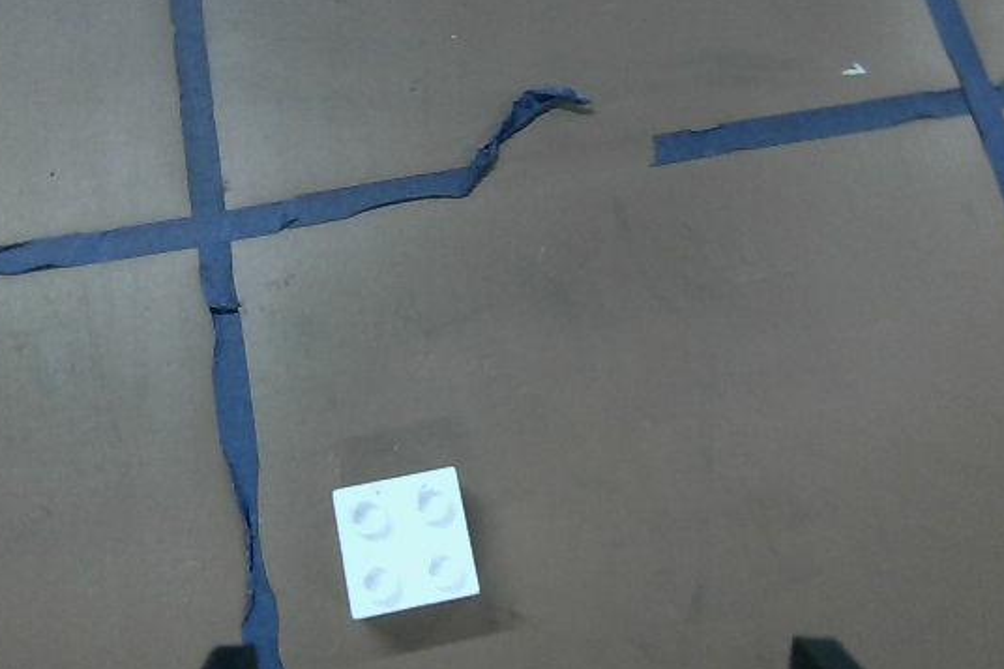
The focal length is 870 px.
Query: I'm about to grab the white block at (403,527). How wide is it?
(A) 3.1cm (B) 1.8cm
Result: (A)
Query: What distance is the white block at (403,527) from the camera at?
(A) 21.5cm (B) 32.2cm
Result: (A)
